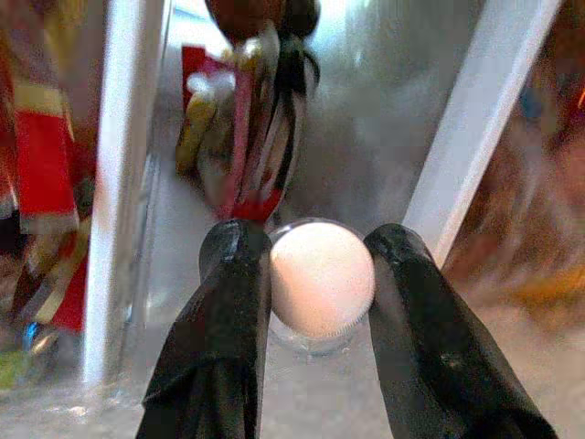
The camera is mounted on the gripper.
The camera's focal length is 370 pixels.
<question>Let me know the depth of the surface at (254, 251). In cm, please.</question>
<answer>8.2 centimetres</answer>
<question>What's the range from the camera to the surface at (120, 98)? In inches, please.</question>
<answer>4.0 inches</answer>
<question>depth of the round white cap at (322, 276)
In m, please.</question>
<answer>0.089 metres</answer>
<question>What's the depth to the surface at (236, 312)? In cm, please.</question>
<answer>6.3 centimetres</answer>
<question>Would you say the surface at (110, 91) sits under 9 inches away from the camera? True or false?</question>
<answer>true</answer>
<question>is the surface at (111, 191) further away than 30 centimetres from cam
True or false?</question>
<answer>false</answer>
